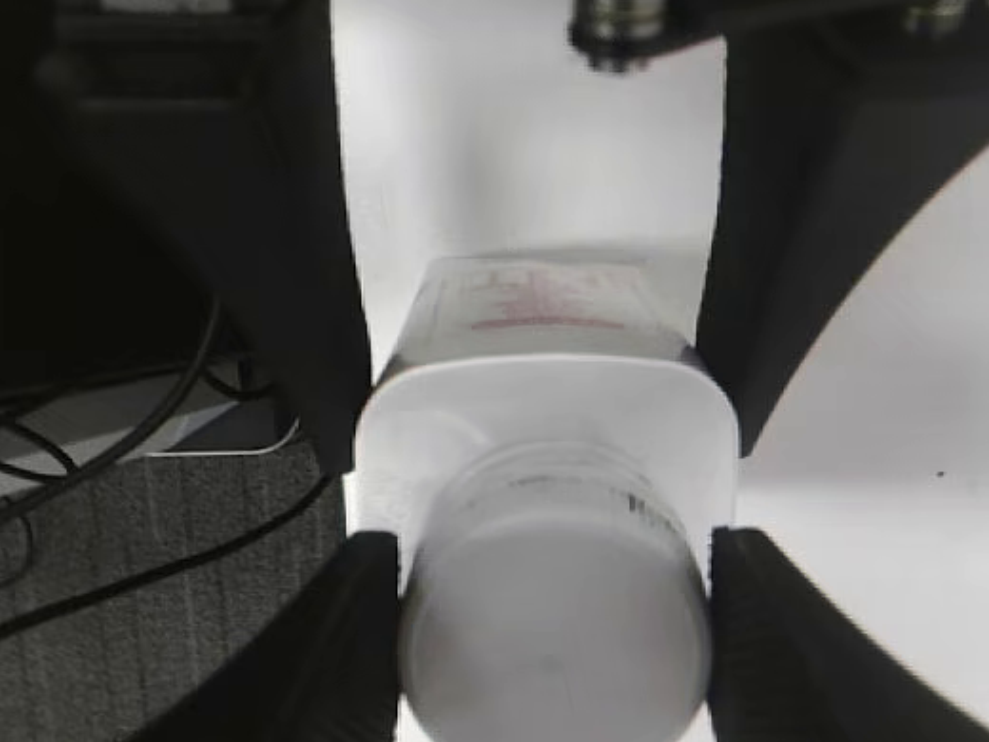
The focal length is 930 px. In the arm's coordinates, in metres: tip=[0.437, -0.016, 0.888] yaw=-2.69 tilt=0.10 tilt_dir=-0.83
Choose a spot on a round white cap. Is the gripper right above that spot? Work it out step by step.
Round white cap: pixel (554, 659)
Where the gripper would land: (558, 602)
Gap right in the picture ≈ 0.000 m
Gap up in the picture ≈ -0.002 m
Picture right, in the arm's axes = (cos(yaw), sin(yaw)) = (cos(-2.69), sin(-2.69)) = (-0.900, -0.436)
Picture up, in the arm's axes = (-sin(yaw), cos(yaw)) = (0.436, -0.900)
Move = gap right * picture right + gap up * picture up = 0.000 * (-0.900, -0.436) + (-0.002) * (0.436, -0.900) = (-0.001, 0.002) m
Target = tip + move = (0.437, -0.016) + (-0.001, 0.002) = (0.436, -0.014) m
Distance to move = sqrt((-0.001)^2 + 0.002^2) = 0.002 m
Lined up (within 0.02 m)? 0.002 < 0.02, so yes
